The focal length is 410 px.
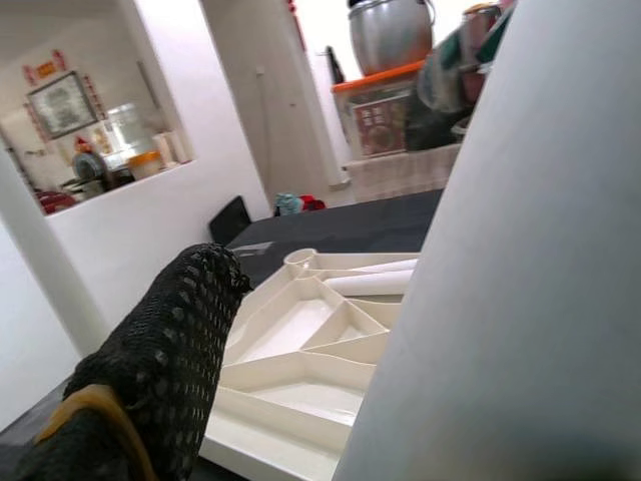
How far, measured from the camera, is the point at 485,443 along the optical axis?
8.1 centimetres

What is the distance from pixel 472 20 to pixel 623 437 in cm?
121.9

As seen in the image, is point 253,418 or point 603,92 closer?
point 603,92

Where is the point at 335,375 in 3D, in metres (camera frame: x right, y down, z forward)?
(0.015, 0.131, 0.378)

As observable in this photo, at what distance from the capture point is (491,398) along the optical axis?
0.268 ft

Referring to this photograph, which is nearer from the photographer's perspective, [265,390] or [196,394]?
[196,394]

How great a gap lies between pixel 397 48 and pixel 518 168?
1.172 m

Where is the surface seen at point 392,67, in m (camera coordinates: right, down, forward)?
(0.207, -0.478, 1.149)

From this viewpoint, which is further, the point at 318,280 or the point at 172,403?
the point at 318,280

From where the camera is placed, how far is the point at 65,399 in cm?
6.6

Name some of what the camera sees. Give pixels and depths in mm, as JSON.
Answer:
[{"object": "leg", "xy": [502, 300], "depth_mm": 82}]

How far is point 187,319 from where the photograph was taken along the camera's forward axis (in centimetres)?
7.3

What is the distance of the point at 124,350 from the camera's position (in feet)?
0.220

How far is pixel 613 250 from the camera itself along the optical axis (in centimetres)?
7.2

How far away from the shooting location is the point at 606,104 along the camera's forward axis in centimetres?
7.3

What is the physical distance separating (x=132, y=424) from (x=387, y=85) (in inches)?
47.47

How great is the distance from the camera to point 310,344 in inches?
16.09

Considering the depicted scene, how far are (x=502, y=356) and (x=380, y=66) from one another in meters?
1.201
